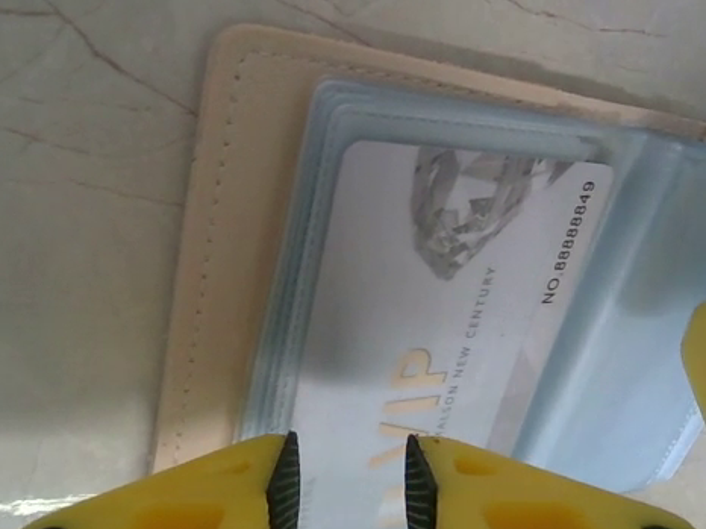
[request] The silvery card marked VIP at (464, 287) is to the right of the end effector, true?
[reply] Yes.
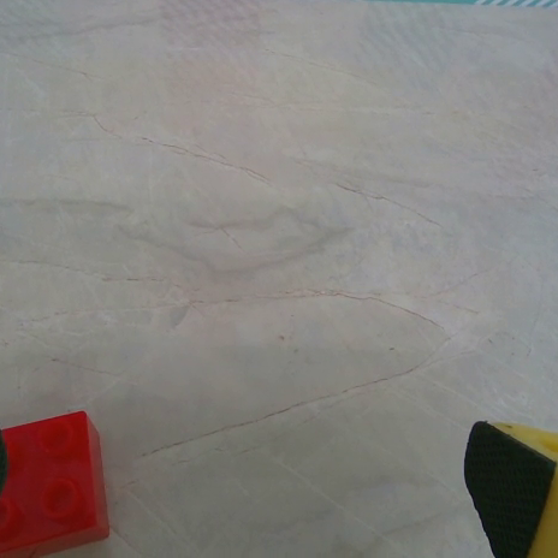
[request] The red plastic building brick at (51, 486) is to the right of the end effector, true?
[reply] No.
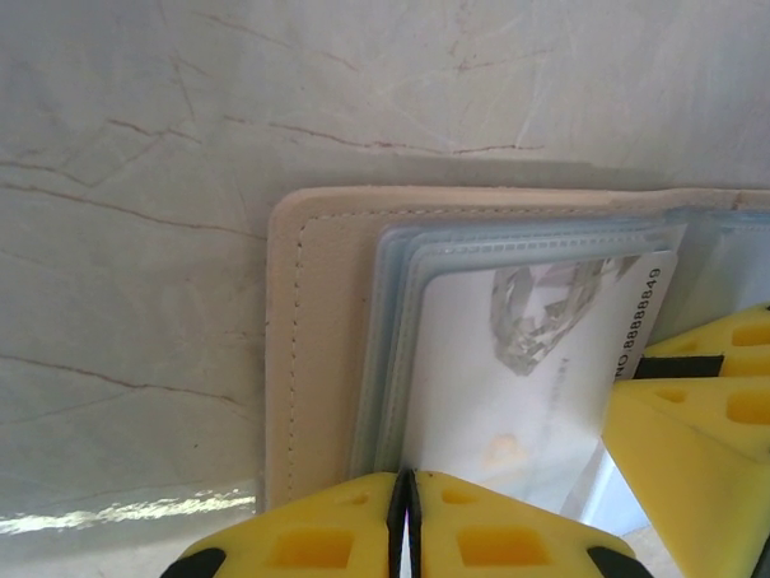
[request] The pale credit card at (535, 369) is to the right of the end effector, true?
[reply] Yes.
